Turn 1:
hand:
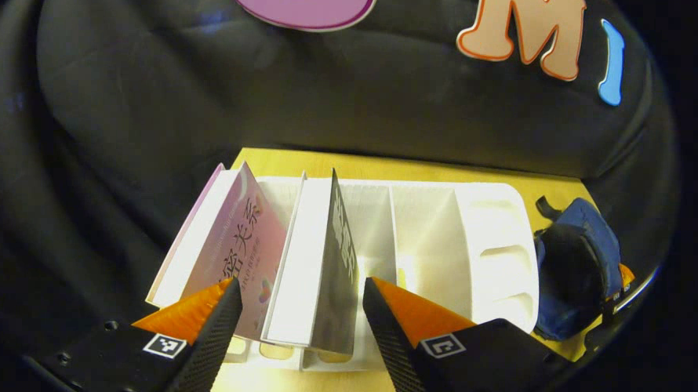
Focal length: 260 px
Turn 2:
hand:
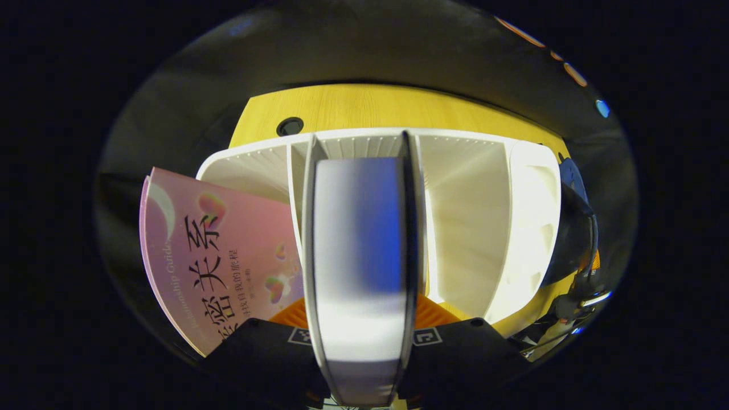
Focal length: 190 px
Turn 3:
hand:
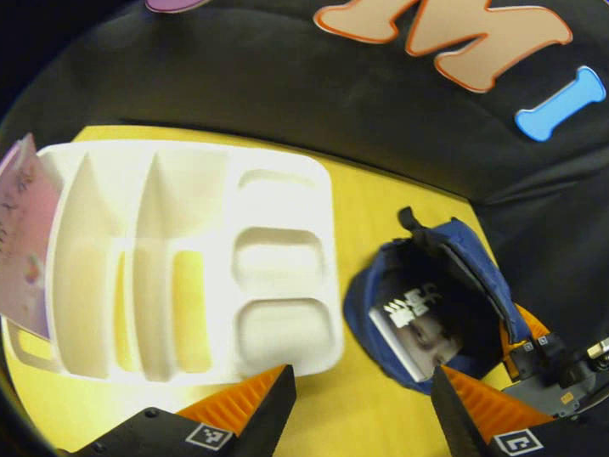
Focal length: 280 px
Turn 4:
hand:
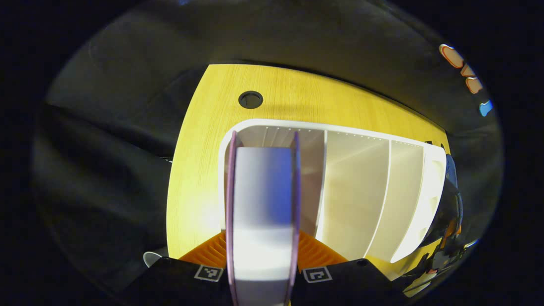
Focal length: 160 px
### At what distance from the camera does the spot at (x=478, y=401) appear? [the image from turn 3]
7.6 centimeters

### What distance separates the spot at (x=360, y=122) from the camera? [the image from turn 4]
34.6 centimeters

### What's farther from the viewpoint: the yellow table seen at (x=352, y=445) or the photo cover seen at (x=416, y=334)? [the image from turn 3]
the photo cover

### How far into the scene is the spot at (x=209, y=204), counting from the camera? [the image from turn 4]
27.2 centimeters

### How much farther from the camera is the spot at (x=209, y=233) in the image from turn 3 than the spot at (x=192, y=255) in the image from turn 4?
30.1 centimeters

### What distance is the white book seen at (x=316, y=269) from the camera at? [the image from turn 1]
15.3 centimeters

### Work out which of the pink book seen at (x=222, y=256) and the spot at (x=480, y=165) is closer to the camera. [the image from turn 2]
the pink book seen at (x=222, y=256)

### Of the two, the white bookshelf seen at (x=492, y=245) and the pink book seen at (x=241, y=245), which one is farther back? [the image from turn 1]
the white bookshelf

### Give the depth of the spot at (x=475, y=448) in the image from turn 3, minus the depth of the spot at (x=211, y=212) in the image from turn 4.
-22.3 centimeters

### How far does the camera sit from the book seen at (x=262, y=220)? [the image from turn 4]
8.1 centimeters

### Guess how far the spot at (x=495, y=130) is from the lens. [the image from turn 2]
31.1 centimeters

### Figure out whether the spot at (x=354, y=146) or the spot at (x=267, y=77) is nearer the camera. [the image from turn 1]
the spot at (x=267, y=77)

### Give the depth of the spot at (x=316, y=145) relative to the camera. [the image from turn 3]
51.8 centimeters

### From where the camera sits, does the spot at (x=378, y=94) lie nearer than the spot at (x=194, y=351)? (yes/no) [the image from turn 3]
no

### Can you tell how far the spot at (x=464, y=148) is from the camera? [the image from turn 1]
50.6 centimeters

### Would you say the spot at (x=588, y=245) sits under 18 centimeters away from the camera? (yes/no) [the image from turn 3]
no

